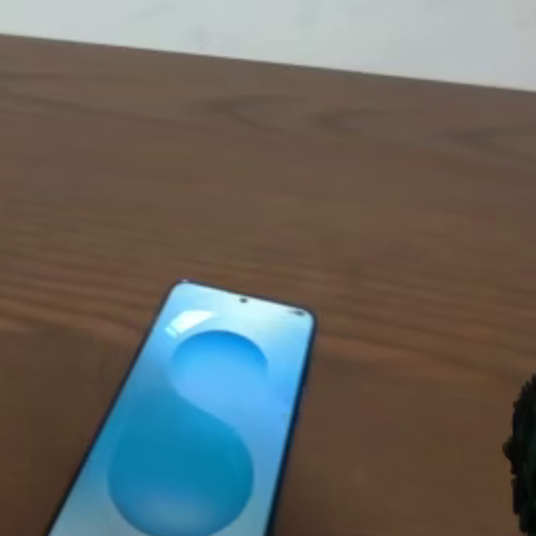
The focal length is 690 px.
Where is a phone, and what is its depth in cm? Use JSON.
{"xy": [177, 480], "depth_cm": 25.8}
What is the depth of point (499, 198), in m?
0.46
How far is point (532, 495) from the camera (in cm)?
8.9
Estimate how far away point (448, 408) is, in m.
0.31
